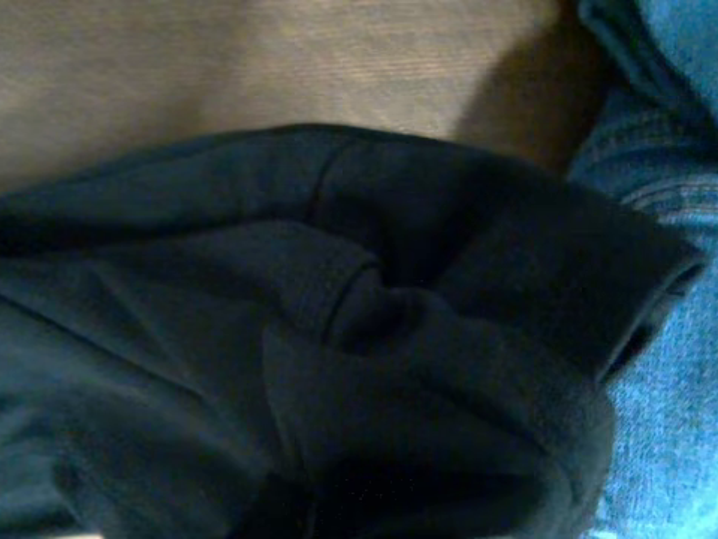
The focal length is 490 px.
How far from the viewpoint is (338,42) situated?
0.540 feet

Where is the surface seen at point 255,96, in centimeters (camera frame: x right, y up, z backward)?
(-3.6, 5.9, -16.5)

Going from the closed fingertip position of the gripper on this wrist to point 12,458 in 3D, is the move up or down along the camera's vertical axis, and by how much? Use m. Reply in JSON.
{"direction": "down", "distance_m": 0.037}

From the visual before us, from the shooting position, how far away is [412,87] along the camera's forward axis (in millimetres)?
171

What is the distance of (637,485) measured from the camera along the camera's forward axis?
0.075m

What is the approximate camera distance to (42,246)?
0.538 feet

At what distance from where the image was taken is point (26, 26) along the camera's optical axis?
15.0cm

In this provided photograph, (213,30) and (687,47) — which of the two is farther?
(213,30)

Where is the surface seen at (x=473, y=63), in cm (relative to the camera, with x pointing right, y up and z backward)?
(4.0, 7.3, -17.2)

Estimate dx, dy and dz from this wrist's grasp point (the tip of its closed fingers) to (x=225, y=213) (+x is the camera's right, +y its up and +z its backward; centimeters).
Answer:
(-4.2, 5.4, -7.3)

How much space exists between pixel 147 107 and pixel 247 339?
8.6 centimetres

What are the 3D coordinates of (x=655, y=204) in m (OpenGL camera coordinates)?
(0.081, 0.018, -0.135)

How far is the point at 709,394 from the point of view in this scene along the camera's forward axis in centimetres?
13.3

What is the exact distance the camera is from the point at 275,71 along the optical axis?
0.538ft

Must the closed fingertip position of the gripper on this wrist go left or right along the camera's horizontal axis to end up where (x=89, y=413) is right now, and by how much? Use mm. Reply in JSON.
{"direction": "left", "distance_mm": 95}

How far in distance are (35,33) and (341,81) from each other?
10.1 centimetres

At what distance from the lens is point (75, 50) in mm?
154

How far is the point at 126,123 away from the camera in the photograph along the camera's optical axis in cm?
16.1

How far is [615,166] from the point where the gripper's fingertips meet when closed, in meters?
0.120

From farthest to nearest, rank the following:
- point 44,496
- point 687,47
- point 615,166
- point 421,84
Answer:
1. point 421,84
2. point 615,166
3. point 687,47
4. point 44,496

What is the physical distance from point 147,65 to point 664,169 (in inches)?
6.40

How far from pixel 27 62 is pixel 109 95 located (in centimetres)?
2.7

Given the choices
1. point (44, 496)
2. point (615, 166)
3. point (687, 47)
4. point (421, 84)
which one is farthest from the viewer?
point (421, 84)

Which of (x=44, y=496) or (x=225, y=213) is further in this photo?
(x=225, y=213)

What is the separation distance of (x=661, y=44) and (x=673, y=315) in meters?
0.071

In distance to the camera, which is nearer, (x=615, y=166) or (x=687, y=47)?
(x=687, y=47)
